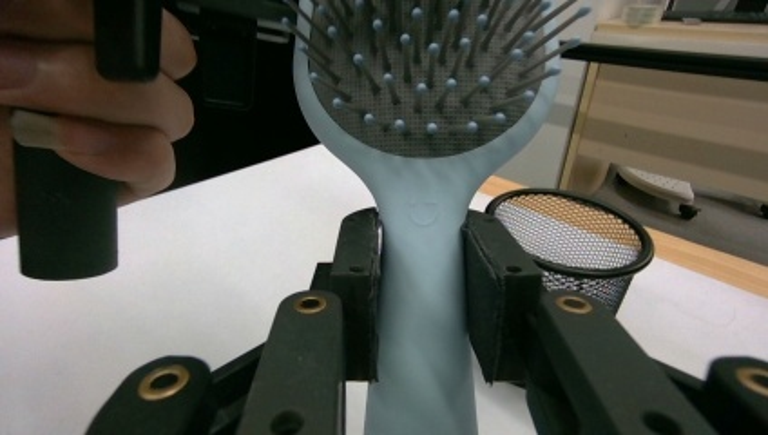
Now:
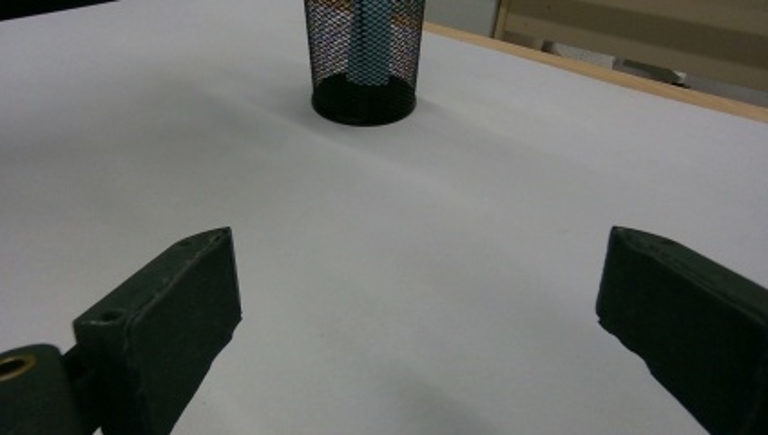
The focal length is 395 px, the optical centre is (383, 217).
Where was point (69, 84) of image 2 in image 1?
[209, 293]
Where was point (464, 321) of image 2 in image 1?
out of view
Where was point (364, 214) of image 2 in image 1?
out of view
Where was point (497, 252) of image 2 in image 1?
out of view
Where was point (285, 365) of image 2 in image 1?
out of view
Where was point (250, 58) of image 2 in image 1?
hidden
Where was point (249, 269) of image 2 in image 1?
out of view
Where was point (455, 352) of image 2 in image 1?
out of view
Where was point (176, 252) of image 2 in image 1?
on the gripper
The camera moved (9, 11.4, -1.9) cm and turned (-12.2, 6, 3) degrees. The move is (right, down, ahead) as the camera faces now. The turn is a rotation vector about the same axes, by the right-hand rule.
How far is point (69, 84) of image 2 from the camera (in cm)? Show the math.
Match in image 1: (209, 293)
Lens distortion: small
Without the rotation = (209, 293) rotated by (12.2, -6, -3) degrees = (164, 220)
Parallax in y = 220 - 84 = 136 px
Pixels from centre = 220 - 217 = 3 px
Depth = (focal length * move down - pixels from centre * move ahead) / parallax = (395 * 11.4 - 3 * (-1.9)) / 136 = (4503 - (-5.7)) / 136 = 4508.7 / 136 = 33.2 cm
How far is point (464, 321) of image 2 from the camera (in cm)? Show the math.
Match in image 1: out of view, so can't triangulate
Depth ~ 17.0 cm
